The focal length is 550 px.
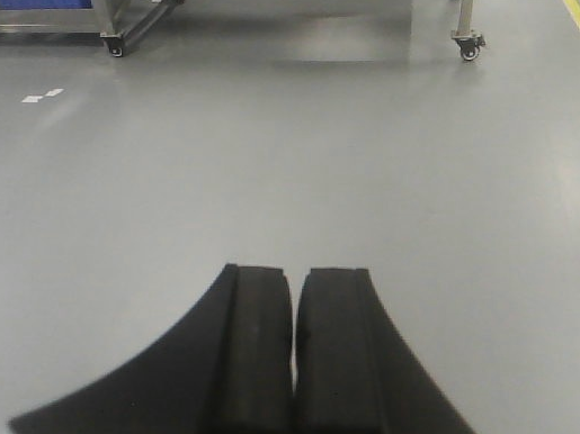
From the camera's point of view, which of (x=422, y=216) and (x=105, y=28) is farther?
(x=105, y=28)

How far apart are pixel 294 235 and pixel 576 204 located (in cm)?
72.7

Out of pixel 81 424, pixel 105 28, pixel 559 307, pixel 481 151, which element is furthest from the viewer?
pixel 105 28

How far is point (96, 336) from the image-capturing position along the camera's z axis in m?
1.243

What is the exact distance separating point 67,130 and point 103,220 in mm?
554

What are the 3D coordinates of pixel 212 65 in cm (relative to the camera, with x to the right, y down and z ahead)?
(-32.1, -62.3, 225.6)

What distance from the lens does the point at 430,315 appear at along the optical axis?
1.230m

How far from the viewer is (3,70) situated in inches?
92.38

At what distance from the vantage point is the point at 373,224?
1462 mm

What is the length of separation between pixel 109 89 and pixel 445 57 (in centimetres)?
131.6

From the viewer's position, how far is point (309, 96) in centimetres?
200.9

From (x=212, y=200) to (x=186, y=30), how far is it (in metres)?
1.303

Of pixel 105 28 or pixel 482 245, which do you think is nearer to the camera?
pixel 482 245

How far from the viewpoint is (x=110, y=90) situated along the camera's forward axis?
2.139m

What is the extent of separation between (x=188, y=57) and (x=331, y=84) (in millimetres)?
667

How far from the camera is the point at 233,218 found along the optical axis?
1514 mm

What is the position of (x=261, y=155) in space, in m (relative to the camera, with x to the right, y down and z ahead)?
(-0.089, -0.192, 1.737)

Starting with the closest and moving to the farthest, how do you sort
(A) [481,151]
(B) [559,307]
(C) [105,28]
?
(B) [559,307], (A) [481,151], (C) [105,28]

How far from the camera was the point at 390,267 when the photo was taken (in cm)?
134.5

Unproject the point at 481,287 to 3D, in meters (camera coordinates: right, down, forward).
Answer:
(0.426, 0.156, 1.278)

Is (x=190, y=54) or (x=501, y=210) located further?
(x=190, y=54)

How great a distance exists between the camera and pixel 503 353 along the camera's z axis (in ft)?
3.766

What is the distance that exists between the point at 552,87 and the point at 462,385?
1.253m
